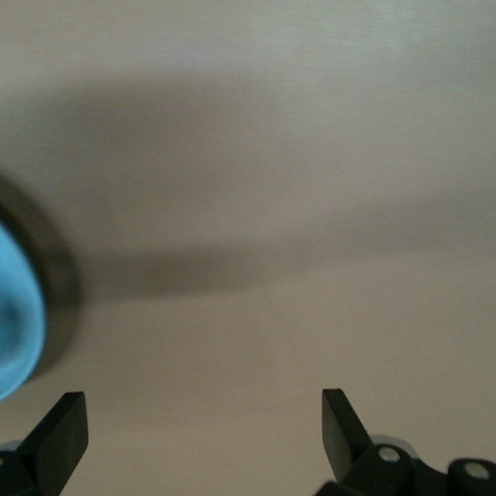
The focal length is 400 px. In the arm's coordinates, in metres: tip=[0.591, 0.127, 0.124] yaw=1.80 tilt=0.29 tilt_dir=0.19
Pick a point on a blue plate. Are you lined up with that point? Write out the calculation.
Blue plate: at (3, 284)
Going straight down, the gripper lands at: (216, 263)
Error right in the picture ≈ -0.149 m
Error up in the picture ≈ -0.012 m
Picture right, in the arm's axes = (cos(yaw), sin(yaw)) = (cos(1.80), sin(1.80)) = (-0.227, 0.974)
Picture up, in the arm's axes = (-sin(yaw), cos(yaw)) = (-0.974, -0.227)
Move = error right × picture right + error up × picture up = -0.149 × (-0.227, 0.974) + (-0.012) × (-0.974, -0.227) = (0.046, -0.142) m
Goal = tip + move = (0.591, 0.127) + (0.046, -0.142) = (0.637, -0.015) m
Length of the move = √(0.046² + (-0.142)²) = 0.149 m
Lined up (within 0.02 m)? 0.149 ≥ 0.02, so no
